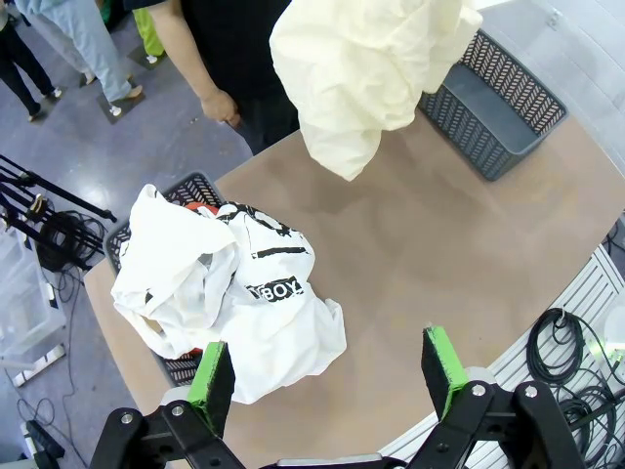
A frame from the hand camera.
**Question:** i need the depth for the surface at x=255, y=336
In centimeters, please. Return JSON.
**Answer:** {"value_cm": 44.1}

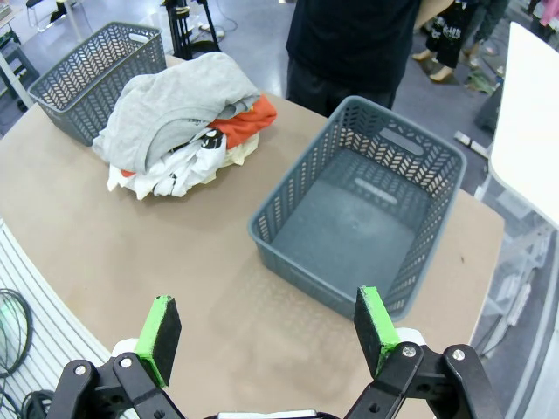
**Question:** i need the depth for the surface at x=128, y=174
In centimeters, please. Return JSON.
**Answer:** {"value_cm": 48.8}

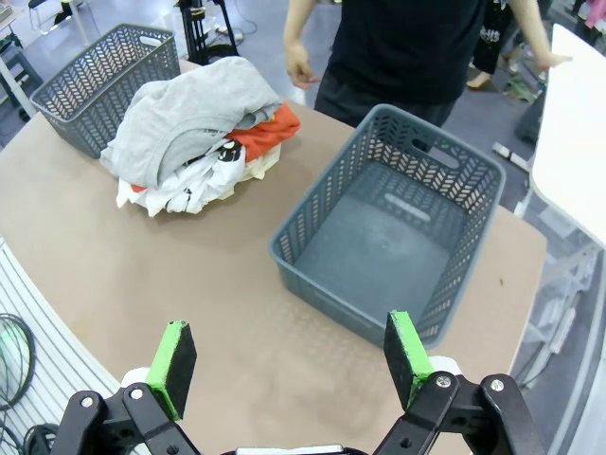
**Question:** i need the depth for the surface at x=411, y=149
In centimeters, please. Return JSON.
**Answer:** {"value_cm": 52.6}

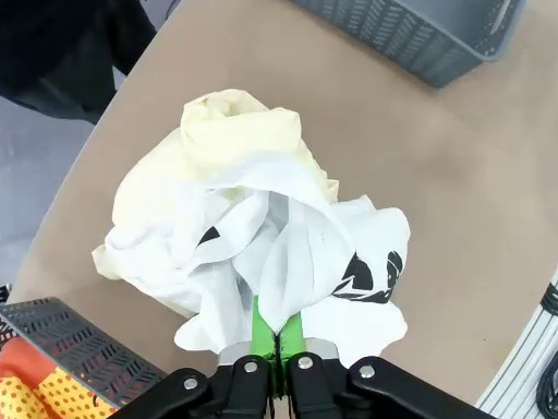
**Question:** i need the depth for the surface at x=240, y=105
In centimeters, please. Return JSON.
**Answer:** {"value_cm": 40.3}

